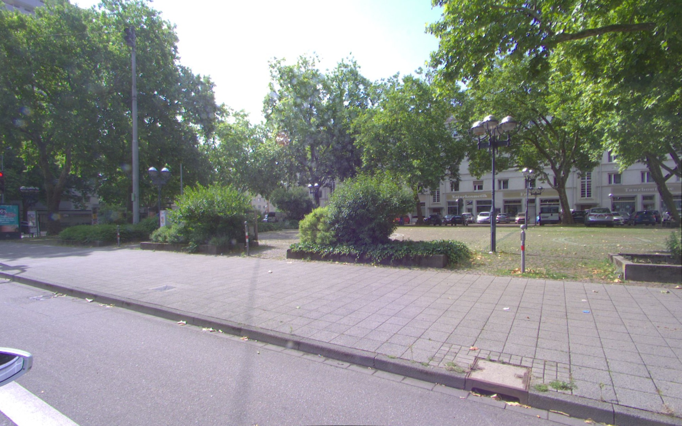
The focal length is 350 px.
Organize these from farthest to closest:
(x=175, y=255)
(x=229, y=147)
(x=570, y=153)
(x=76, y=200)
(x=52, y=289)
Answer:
(x=76, y=200)
(x=229, y=147)
(x=570, y=153)
(x=175, y=255)
(x=52, y=289)

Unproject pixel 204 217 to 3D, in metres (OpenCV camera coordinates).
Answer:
(-5.34, -0.06, 13.56)

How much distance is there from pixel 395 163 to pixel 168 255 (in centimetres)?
2980

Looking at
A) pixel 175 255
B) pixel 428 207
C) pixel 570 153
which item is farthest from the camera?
pixel 428 207

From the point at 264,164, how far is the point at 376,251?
130ft

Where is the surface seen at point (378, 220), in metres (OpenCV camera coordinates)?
(0.99, 0.04, 9.29)

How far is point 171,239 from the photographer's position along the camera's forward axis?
13687 millimetres

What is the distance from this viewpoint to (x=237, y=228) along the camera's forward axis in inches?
539

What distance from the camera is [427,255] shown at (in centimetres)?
846

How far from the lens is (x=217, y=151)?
50031 mm

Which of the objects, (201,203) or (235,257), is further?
(201,203)

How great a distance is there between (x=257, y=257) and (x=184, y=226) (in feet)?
14.0

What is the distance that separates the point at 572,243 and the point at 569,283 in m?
7.77

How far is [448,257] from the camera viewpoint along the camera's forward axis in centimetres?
867

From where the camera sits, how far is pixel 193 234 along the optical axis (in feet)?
42.9

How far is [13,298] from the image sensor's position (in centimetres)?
700

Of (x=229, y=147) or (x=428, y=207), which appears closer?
(x=229, y=147)

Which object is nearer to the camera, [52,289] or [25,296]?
[25,296]

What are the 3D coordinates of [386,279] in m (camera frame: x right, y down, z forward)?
(0.95, 1.21, 7.36)

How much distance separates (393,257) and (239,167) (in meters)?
46.0

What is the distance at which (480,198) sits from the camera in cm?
5747

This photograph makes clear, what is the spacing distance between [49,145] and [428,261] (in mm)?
36155

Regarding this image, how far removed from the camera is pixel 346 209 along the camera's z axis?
31.7ft
